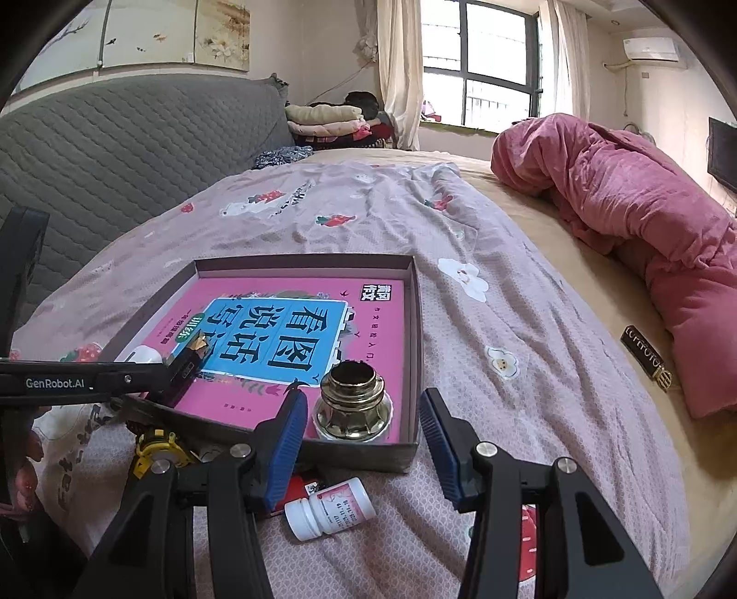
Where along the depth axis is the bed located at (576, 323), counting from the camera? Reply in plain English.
Looks like 26.4 centimeters.
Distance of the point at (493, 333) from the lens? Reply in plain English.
That's 25.2 centimeters.
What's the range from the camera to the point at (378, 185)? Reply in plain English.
It's about 60.8 centimeters away.
